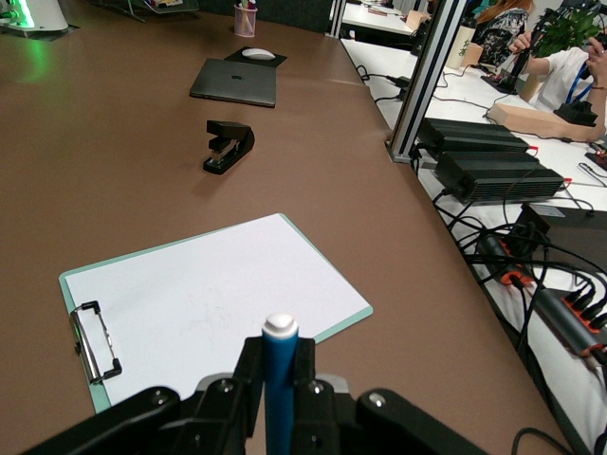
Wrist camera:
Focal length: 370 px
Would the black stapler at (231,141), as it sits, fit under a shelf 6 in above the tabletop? yes
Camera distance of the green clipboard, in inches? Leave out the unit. 21.4
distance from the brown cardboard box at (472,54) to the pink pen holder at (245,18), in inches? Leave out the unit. 43.0
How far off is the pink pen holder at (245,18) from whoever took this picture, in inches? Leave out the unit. 55.8
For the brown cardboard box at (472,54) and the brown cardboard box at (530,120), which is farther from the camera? brown cardboard box at (472,54)
